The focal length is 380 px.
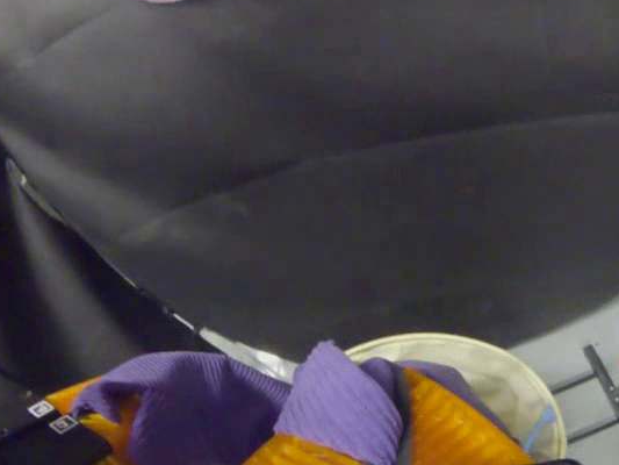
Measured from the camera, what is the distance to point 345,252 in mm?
566

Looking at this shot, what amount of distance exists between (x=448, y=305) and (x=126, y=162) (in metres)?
0.607

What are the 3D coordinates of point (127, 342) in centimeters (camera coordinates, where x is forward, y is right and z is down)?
(68.0, -38.9, 25.4)

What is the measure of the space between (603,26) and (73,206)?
0.783 meters

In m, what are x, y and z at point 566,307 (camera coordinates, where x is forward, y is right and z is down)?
(0.625, 0.521, 0.185)

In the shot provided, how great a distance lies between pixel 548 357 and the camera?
2.369 ft

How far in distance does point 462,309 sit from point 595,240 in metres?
0.285

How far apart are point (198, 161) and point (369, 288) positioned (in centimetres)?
36.0

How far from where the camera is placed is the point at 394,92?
392mm

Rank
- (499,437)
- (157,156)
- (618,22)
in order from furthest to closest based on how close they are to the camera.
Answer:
(157,156), (618,22), (499,437)

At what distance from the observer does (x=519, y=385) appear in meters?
0.380

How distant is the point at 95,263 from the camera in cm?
60.1

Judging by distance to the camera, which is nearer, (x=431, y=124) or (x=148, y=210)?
(x=431, y=124)

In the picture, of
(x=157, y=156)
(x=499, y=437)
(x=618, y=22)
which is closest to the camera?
(x=499, y=437)

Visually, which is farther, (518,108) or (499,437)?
(518,108)

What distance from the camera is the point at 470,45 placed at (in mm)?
333

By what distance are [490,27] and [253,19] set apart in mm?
264

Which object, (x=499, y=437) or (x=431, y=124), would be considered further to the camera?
(x=431, y=124)

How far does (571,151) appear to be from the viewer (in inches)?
15.56

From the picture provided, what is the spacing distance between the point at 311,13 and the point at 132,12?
248mm

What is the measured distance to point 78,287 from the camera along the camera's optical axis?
22.99 inches

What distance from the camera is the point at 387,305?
0.646m

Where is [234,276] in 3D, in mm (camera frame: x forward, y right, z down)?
(635, -132, 85)
